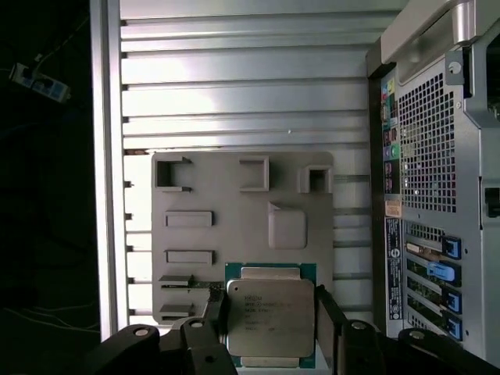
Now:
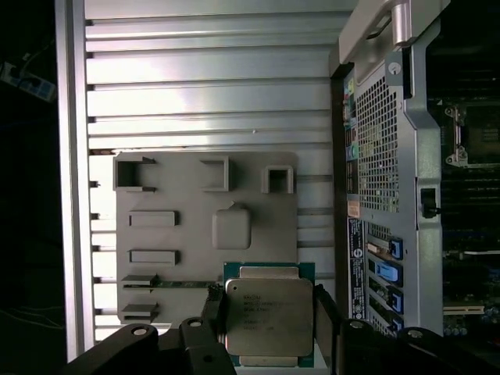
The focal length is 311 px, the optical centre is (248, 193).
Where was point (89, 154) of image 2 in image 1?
[123, 154]
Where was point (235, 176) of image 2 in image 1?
[272, 176]
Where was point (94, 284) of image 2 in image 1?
[128, 285]
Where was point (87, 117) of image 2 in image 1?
[122, 117]
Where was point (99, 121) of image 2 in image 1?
[133, 121]
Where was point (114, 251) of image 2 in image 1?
[149, 251]
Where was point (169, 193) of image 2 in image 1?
[204, 193]
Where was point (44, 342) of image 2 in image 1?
[55, 343]
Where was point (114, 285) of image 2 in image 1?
[149, 285]
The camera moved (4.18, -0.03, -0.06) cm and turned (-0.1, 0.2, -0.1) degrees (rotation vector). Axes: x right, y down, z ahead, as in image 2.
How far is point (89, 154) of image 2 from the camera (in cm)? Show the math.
In image 1: (123, 154)
Lens distortion: small
With the camera's turn undone = (123, 154) rotated by (0.1, -0.2, 0.1) degrees = (122, 153)
Disparity in x = 122 − 89 = 33 px
Pixels from centre = 122 − 248 = -126 px
Depth = (focal length × move right − pixels from centre × move ahead) ÷ disparity = (311 × 4.18 − (-126) × (-0.06)) ÷ 33 = (1299.98 − 7.56) ÷ 33 = 1292.42 ÷ 33 = 39.2 cm
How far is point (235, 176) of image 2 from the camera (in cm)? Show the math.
In image 1: (272, 176)
Lens distortion: small
With the camera's turn undone = (272, 176) rotated by (0.1, -0.2, 0.1) degrees = (271, 176)
Disparity in x = 271 − 235 = 36 px
Pixels from centre = 271 − 248 = 23 px
Depth = (focal length × move right − pixels from centre × move ahead) ÷ disparity = (311 × 4.18 − 23 × (-0.06)) ÷ 36 = (1299.98 − (-1.38)) ÷ 36 = 1301.36 ÷ 36 = 36.1 cm
